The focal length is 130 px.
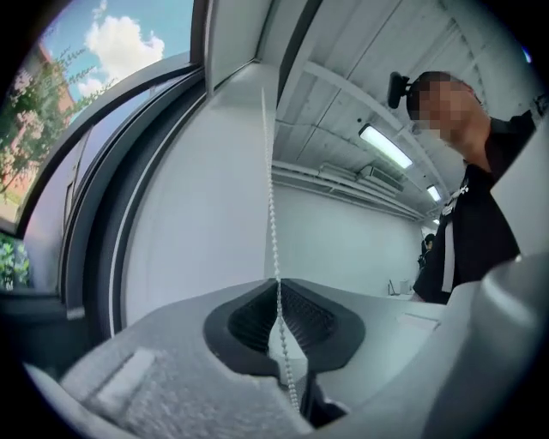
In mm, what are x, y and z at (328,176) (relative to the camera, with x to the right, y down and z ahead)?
(832, -638, 1866)

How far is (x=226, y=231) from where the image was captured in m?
0.195

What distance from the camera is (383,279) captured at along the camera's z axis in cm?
216.7

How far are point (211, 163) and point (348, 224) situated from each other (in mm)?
2594

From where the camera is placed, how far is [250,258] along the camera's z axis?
191 millimetres

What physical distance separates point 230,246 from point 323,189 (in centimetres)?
235.5

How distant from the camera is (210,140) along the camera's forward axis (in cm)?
24.8

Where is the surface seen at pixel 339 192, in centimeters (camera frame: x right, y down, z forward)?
(124.5, -48.5, 234.0)

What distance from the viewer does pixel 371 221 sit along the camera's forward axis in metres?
2.526

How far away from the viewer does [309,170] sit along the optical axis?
1.775m

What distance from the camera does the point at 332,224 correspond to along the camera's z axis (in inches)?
86.33

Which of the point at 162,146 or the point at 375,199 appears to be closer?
the point at 162,146

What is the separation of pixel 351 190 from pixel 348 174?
0.307 meters

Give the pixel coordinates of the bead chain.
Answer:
[272,206]

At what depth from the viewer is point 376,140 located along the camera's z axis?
116.9 cm

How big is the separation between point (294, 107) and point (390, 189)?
247.0 cm

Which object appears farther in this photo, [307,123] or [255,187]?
[307,123]

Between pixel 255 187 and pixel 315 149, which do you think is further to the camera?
pixel 315 149
